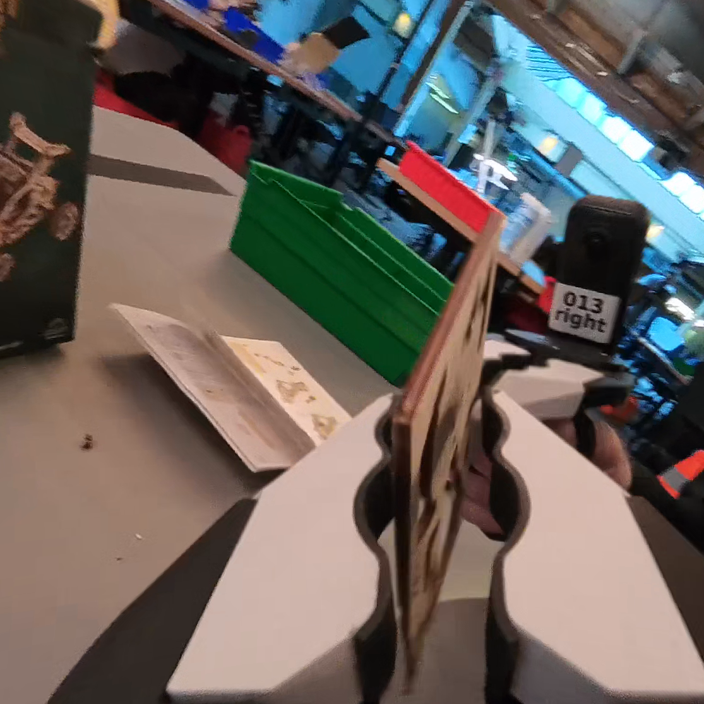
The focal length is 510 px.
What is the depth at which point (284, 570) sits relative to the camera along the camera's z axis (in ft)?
0.25

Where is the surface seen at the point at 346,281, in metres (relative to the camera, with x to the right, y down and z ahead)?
(0.001, -0.071, 0.608)

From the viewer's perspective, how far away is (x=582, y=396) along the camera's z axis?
8.29 inches

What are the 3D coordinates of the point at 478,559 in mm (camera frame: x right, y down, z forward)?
(108, 177, 396)

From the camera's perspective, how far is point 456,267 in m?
2.12

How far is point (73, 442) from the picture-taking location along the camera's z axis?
305mm

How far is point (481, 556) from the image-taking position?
0.40 metres

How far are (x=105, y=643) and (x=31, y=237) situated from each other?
296 millimetres

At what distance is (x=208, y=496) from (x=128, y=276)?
0.25 metres

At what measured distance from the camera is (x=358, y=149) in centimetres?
537.4

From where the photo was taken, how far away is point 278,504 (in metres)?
0.09

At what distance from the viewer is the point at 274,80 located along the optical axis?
370.9 cm

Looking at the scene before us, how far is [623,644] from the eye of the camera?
5.6 centimetres

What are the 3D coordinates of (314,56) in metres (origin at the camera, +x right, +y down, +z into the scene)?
(-0.171, -1.802, 3.759)
